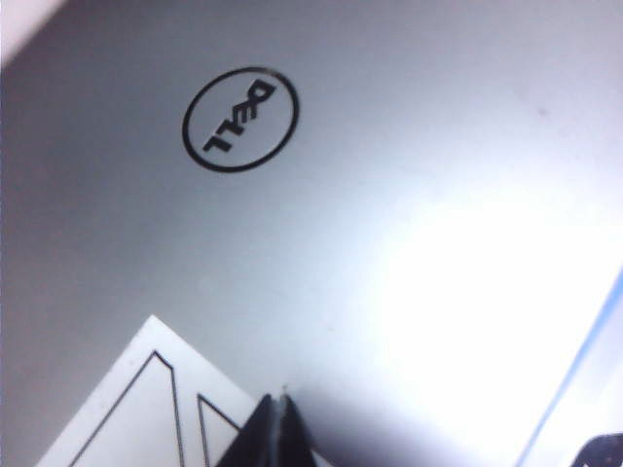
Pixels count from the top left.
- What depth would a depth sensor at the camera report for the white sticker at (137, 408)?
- Roughly 0.122 m
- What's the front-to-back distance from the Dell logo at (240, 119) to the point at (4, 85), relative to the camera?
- Roughly 0.036 m
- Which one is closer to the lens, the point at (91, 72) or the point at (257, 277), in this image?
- The point at (257, 277)
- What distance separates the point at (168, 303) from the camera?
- Roughly 0.132 m
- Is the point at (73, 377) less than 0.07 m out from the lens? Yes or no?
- No
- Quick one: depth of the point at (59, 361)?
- Roughly 0.134 m
